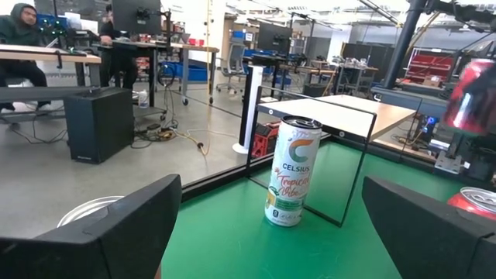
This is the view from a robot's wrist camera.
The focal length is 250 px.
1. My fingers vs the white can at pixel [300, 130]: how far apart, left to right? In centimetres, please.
Right by 5.1 centimetres.
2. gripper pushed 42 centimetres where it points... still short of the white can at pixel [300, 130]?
No.
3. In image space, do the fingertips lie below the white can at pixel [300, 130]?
Yes.
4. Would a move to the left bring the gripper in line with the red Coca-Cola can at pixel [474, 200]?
No.
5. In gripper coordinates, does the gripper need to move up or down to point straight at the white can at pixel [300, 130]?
Down.
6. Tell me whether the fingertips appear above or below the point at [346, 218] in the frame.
Above.
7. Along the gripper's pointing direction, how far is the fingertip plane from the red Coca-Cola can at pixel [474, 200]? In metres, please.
0.213 metres.
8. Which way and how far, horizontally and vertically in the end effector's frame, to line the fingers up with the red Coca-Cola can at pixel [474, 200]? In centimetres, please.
Right by 31.3 centimetres, down by 14.6 centimetres.
